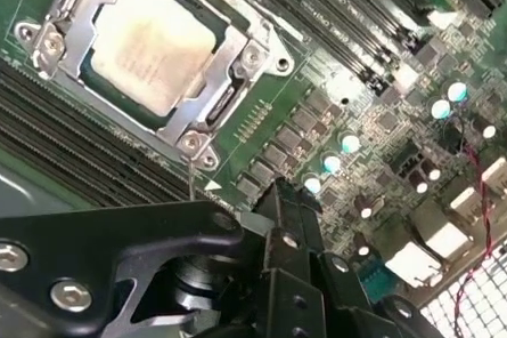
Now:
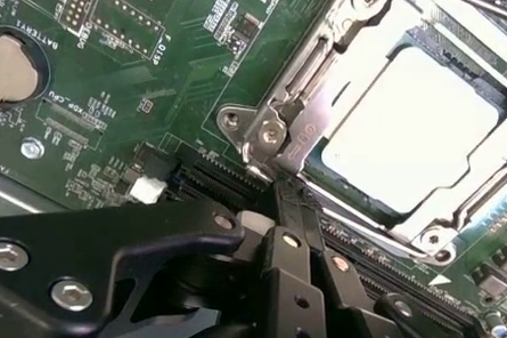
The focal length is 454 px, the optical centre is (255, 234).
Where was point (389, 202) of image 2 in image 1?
[149, 106]
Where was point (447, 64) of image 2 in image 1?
out of view
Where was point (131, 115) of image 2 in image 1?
out of view
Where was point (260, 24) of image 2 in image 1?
out of view
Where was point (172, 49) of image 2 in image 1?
out of view
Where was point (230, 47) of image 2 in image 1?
out of view
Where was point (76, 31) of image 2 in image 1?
out of view
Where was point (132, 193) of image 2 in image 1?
out of view
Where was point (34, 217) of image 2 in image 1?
on the gripper
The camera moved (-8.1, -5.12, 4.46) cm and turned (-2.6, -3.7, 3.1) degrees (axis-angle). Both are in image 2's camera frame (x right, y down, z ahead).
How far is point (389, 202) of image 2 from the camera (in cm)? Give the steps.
Same point in image 1: (149, 106)
Lens distortion: small
Without the rotation = (149, 106) rotated by (2.6, 3.7, -3.1) degrees = (171, 91)
Parallax in x = 171 − 389 = -218 px
Pixels from centre = 171 − 255 = -84 px
Depth = (focal length × move right − pixels from centre × move ahead) ÷ parallax = (454 × (-8.1) − (-84) × 4.46) ÷ (-218) = (-3677.4 − (-374.64)) ÷ (-218) = -3302.76 ÷ (-218) = 15.2 cm
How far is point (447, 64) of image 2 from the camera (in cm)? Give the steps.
Same point in image 1: out of view, so can't triangulate
Depth by eye ≈ 12.8 cm
